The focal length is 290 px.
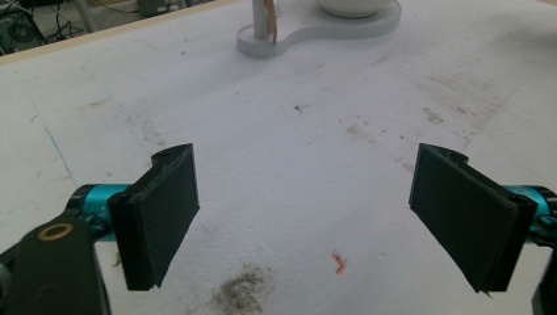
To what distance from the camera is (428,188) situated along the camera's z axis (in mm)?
97

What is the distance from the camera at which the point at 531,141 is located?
22.6cm

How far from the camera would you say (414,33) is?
36.1 cm

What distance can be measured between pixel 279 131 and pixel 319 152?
3.8 cm

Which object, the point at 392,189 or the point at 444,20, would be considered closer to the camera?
the point at 392,189

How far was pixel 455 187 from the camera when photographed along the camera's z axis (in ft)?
0.277

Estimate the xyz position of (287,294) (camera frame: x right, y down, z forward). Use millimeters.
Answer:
(4, 70, 144)

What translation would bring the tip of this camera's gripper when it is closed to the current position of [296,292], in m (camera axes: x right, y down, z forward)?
(-0.001, 0.061, 0.032)

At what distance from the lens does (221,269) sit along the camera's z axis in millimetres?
152

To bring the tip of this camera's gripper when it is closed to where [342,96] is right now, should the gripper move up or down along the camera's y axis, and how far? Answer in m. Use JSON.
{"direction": "up", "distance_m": 0.064}

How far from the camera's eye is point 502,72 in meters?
0.298

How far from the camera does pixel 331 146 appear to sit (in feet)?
0.714

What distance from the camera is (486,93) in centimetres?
27.1

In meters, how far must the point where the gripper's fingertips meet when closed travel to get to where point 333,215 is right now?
0.073

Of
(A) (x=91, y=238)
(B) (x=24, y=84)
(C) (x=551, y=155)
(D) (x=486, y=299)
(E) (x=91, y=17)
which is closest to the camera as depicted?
(A) (x=91, y=238)

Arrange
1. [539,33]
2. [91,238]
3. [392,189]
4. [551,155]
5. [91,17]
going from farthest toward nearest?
[91,17] → [539,33] → [551,155] → [392,189] → [91,238]

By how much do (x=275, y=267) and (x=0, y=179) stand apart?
19.4 cm

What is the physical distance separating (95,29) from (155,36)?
1473mm

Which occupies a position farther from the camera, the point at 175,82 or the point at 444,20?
the point at 444,20

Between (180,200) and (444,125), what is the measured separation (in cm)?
22.8

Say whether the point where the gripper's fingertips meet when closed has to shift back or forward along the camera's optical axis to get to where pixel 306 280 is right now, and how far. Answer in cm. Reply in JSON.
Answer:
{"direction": "forward", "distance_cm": 3.6}

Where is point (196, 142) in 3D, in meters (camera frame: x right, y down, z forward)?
(-0.063, -0.012, 0.218)

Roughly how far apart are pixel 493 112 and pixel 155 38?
1.183 feet

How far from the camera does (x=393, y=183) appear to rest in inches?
7.66

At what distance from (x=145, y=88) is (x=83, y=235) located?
0.766 ft

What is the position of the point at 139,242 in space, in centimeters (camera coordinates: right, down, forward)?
(-3.4, 2.1, 7.0)

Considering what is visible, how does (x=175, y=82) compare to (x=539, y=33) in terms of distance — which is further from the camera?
(x=539, y=33)
